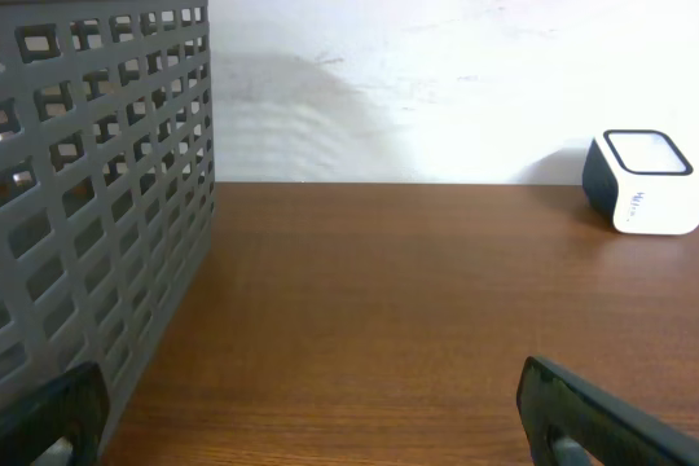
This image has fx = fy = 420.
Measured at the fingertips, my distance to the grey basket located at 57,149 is 0.16m.
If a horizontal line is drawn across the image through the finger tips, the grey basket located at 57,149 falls above it.
